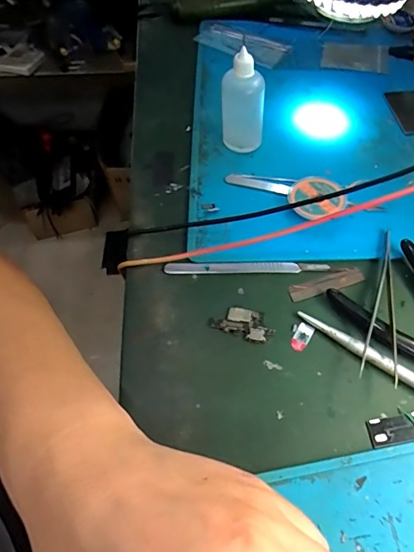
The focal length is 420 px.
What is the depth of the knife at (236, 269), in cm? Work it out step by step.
Edges: (163, 269), (330, 269)
Actual size parallel to the image plane ≈ 12.2 cm
Size in the image = 330 - 163 = 167 px
Depth = focal length · actual size / size in the image = 420 · 12.2 / 167 = 30.7 cm
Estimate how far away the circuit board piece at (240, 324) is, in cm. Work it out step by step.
Edges: (208, 319), (266, 341)
Actual size parallel to the image plane ≈ 4.2 cm
Size in the image = √((266 - 208)² + (341 - 319)²) = 62 px
Depth = focal length · actual size / size in the image = 420 · 4.2 / 62 = 28.5 cm
